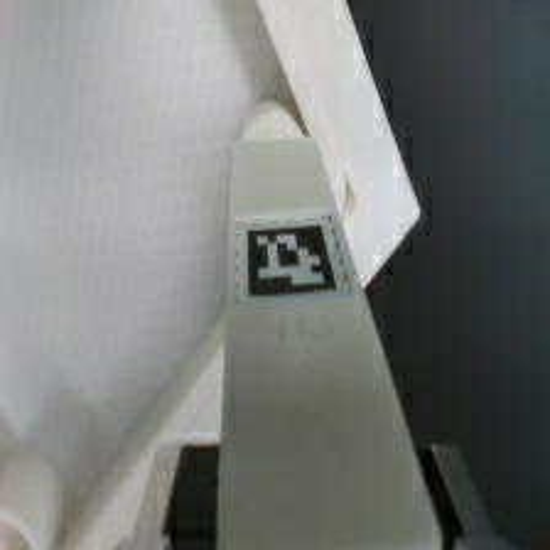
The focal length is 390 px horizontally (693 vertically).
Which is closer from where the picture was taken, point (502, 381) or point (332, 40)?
point (332, 40)

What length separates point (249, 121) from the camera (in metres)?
0.163

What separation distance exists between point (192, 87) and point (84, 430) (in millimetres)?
116

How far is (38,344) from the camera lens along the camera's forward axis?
0.631 feet

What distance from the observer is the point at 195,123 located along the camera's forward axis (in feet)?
0.581

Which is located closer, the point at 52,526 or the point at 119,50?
the point at 119,50

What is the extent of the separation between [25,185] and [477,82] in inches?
8.35

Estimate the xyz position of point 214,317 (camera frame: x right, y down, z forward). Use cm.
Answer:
(-3.2, 1.4, 19.6)

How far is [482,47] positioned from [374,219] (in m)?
0.074

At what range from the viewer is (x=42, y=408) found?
19.9cm

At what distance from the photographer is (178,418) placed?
0.582 feet

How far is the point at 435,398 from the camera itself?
0.715 feet

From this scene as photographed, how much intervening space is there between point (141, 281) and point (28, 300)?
0.177ft

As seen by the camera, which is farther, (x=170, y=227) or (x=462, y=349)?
(x=462, y=349)

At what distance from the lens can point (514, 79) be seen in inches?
7.33

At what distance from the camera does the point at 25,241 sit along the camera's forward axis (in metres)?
0.182

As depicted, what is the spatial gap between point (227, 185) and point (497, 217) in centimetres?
13.7

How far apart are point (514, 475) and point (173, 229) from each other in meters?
0.212

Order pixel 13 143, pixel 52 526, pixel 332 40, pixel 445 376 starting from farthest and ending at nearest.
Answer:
1. pixel 445 376
2. pixel 52 526
3. pixel 13 143
4. pixel 332 40

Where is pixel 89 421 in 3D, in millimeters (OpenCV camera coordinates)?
(-98, 44, 202)

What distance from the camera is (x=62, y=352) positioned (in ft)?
0.637

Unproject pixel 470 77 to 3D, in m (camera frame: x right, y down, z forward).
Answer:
(0.091, -0.052, 0.185)

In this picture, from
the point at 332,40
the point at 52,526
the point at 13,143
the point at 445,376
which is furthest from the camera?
the point at 445,376
